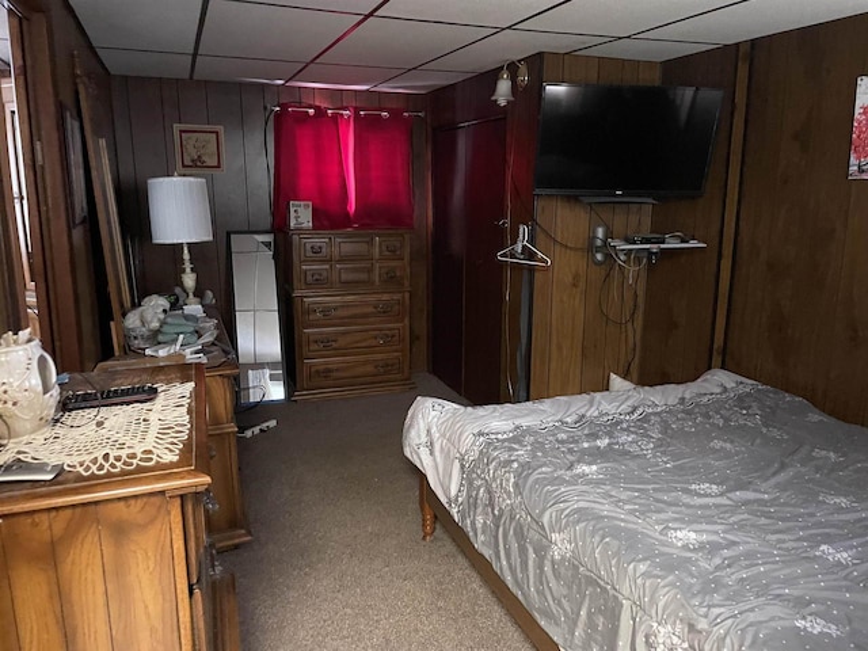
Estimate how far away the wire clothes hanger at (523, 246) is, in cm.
365.4
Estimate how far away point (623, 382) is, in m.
3.042
